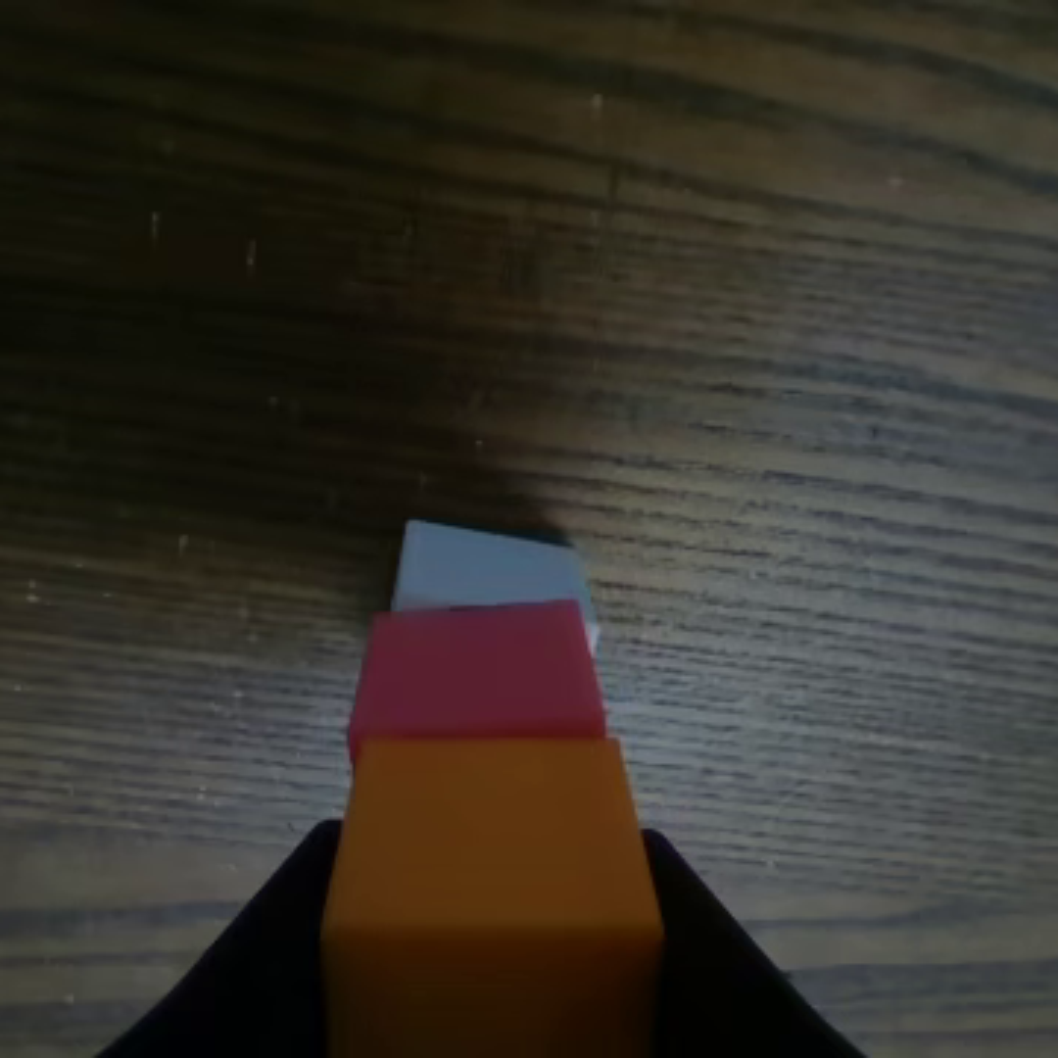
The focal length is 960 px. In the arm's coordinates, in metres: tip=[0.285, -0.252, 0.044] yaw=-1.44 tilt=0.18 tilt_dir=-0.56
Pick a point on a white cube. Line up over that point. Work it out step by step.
White cube: at (492, 568)
Where the gripper would land: (461, 646)
Offset right in the image: about 0.004 m
Offset up in the image: about 0.016 m
Image right, in the arm's axes = (cos(yaw), sin(yaw)) = (cos(-1.44), sin(-1.44)) = (0.130, -0.991)
Image up, in the arm's axes = (-sin(yaw), cos(yaw)) = (0.991, 0.130)
Move = offset right * image right + offset up * image up = 0.004 * (0.130, -0.991) + 0.016 * (0.991, 0.130) = (0.016, -0.002) m
Goal = tip + move = (0.285, -0.252) + (0.016, -0.002) = (0.301, -0.254) m
Length of the move = sqrt(0.016^2 + (-0.002)^2) = 0.016 m
Lined up before the move (within 0.02 m)? 0.016 < 0.02, so yes
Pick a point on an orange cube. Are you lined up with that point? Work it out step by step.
Orange cube: at (492, 912)
Where the gripper would land: (461, 646)
Offset right in the image: about 0.000 m
Offset up in the image: about 0.014 m (measured parallel to the ground, though from here the point appears below the landing spot)
Image right, in the arm's axes = (cos(yaw), sin(yaw)) = (cos(-1.44), sin(-1.44)) = (0.130, -0.991)
Image up, in the arm's axes = (-sin(yaw), cos(yaw)) = (0.991, 0.130)
Move = offset right * image right + offset up * image up = 0.000 * (0.130, -0.991) + 0.014 * (0.991, 0.130) = (0.014, 0.002) m
Goal = tip + move = (0.285, -0.252) + (0.014, 0.002) = (0.299, -0.250) m
Length of the move = sqrt(0.014^2 + 0.002^2) = 0.014 m
Lined up (within 0.02 m)? 0.014 < 0.02, so yes
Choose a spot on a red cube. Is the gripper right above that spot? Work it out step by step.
Red cube: at (474, 677)
Where the gripper would land: (461, 646)
Offset right in the image: about 0.000 m
Offset up in the image: about 0.017 m (measured parallel to the ground, though from here the point appears below the landing spot)
Image right, in the arm's axes = (cos(yaw), sin(yaw)) = (cos(-1.44), sin(-1.44)) = (0.130, -0.991)
Image up, in the arm's axes = (-sin(yaw), cos(yaw)) = (0.991, 0.130)
Move = offset right * image right + offset up * image up = 0.000 * (0.130, -0.991) + 0.017 * (0.991, 0.130) = (0.017, 0.002) m
Goal = tip + move = (0.285, -0.252) + (0.017, 0.002) = (0.302, -0.250) m
Length of the move = sqrt(0.017^2 + 0.002^2) = 0.017 m
Lined up (within 0.02 m)? 0.017 < 0.02, so yes
